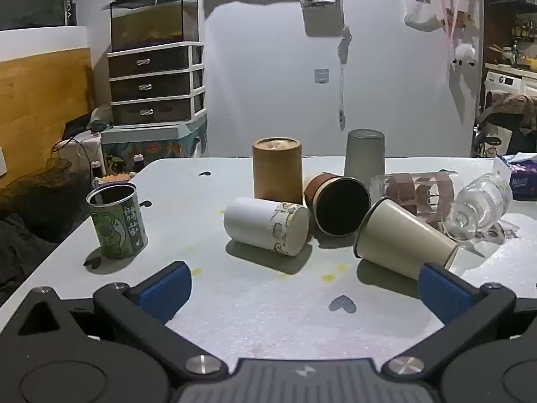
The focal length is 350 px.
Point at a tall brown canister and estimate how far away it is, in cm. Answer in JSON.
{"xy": [277, 169], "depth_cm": 44.4}
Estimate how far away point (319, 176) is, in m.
0.485
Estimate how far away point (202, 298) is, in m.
0.343
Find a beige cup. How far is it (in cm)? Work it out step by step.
Position in the image: (405, 239)
Edges: (392, 271), (418, 219)
Size in the image = √((418 − 392)² + (271 − 219)²) = 58 px
Real size ≈ 6.3 cm
Depth = focal length × real size / size in the image = 350 × 6.3 / 58 = 38.0 cm
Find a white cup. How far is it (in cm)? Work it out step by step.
Position in the image: (265, 225)
Edges: (223, 221), (307, 231)
Size in the image = √((307 − 223)² + (231 − 221)²) = 85 px
Real size ≈ 10.6 cm
Depth = focal length × real size / size in the image = 350 × 10.6 / 85 = 43.6 cm
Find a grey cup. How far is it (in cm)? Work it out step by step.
Position in the image: (364, 153)
Edges: (345, 156), (384, 160)
Size in the image = √((384 − 345)² + (160 − 156)²) = 39 px
Real size ≈ 6.2 cm
Depth = focal length × real size / size in the image = 350 × 6.2 / 39 = 55.6 cm
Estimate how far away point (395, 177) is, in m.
0.462
